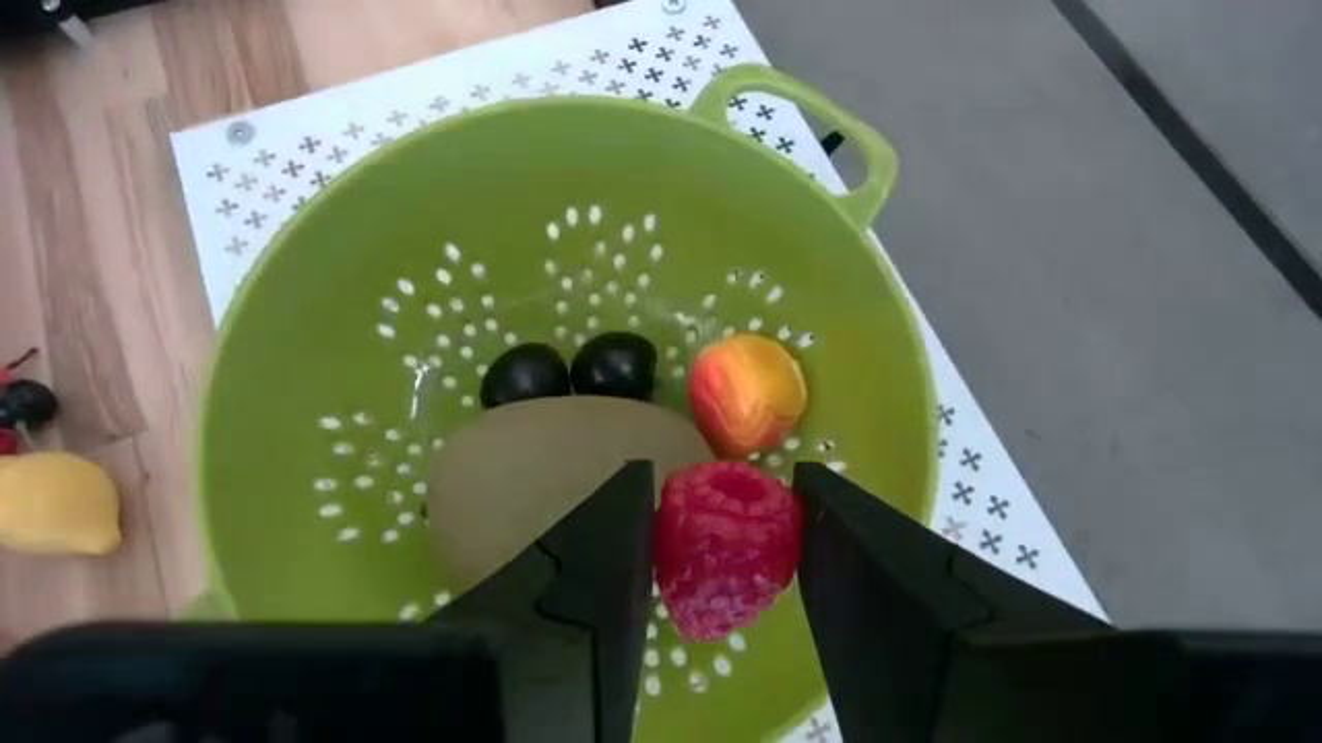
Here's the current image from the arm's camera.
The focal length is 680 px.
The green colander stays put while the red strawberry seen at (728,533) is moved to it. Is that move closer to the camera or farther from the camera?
farther

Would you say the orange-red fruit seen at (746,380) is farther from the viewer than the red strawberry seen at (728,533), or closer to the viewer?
farther

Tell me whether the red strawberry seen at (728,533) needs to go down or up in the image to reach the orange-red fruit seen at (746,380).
up

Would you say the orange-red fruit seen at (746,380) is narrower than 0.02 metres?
No.

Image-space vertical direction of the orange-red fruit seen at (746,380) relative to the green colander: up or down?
down

